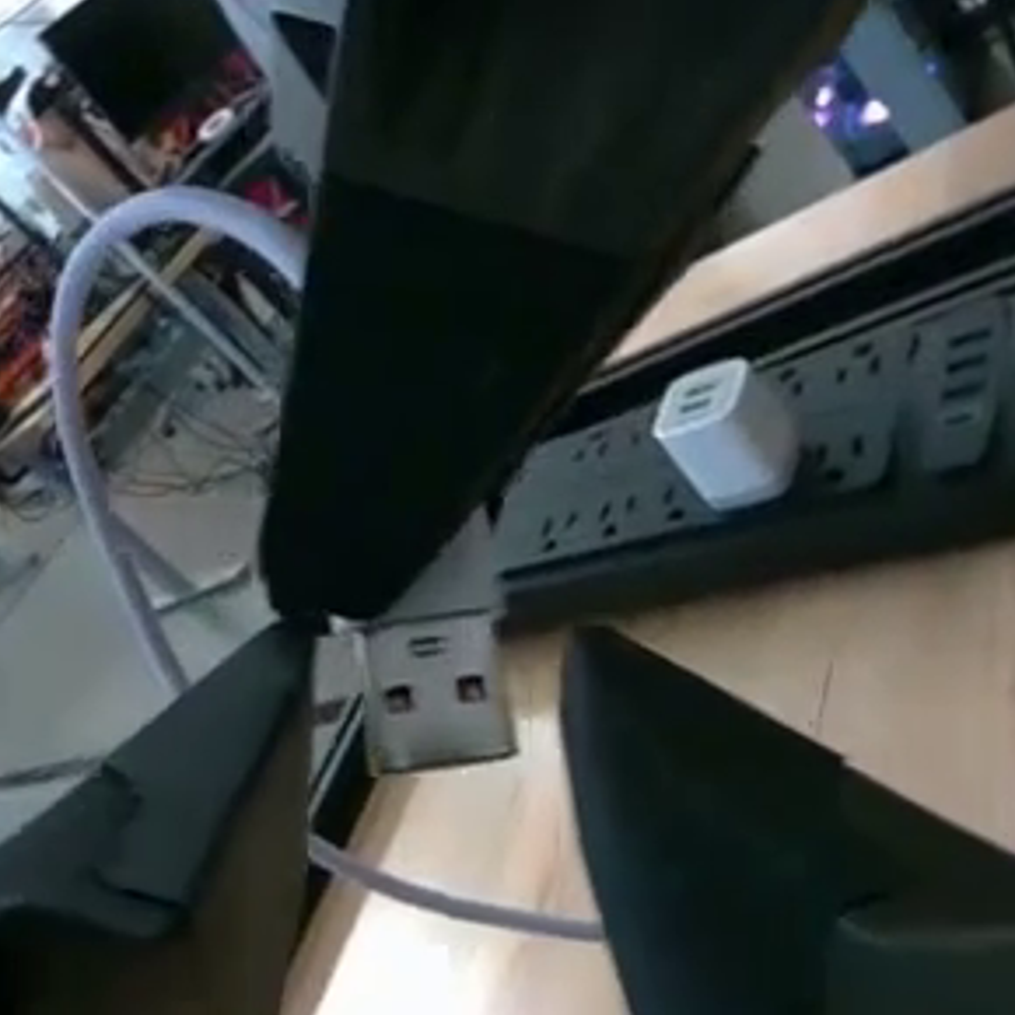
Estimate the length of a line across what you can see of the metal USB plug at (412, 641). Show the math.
True size ~ 1.3 cm
Edges: (353, 648), (496, 633)
Size in the image = sqrt((496 - 353)**2 + (648 - 633)**2) = 144 px
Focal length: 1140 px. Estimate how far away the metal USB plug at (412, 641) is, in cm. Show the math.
Depth = focal length * true size / size in the image = 1140 * 1.3 / 144 = 10.3 cm
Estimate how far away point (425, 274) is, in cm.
9.0
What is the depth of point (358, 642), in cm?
10.2
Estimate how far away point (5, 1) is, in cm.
444.1
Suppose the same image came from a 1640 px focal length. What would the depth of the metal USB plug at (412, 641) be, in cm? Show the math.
Depth = focal length * true size / size in the image = 1640 * 1.3 / 144 = 14.8 cm
